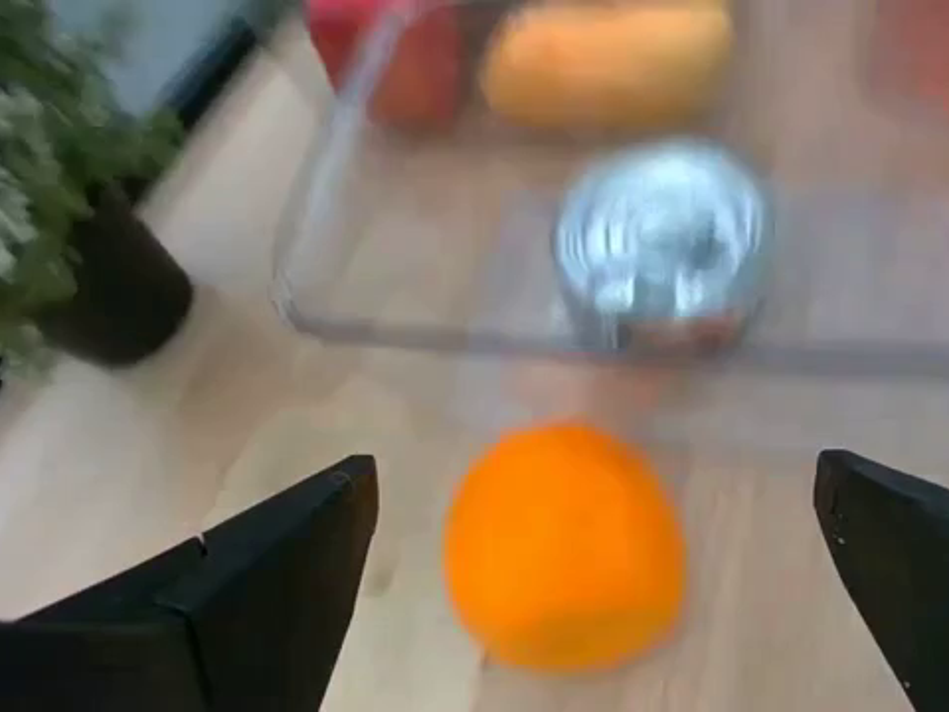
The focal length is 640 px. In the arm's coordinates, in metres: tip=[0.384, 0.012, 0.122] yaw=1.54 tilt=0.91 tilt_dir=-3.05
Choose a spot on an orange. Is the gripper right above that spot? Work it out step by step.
Orange: pixel (562, 544)
Spot straight below the gripper: (620, 578)
Error right in the image ≈ -0.014 m
Error up in the image ≈ 0.009 m
Image right, in the arm's axes = (cos(yaw), sin(yaw)) = (cos(1.54), sin(1.54)) = (0.031, 1.000)
Image up, in the arm's axes = (-sin(yaw), cos(yaw)) = (-1.000, 0.031)
Move = error right × image right + error up × image up = -0.014 × (0.031, 1.000) + 0.009 × (-1.000, 0.031) = (-0.009, -0.014) m
Goal = tip + move = (0.384, 0.012) + (-0.009, -0.014) = (0.375, -0.002) m
Length of the move = √((-0.009)² + (-0.014)²) = 0.017 m
Lined up (within 0.02 m)? 0.017 < 0.02, so yes
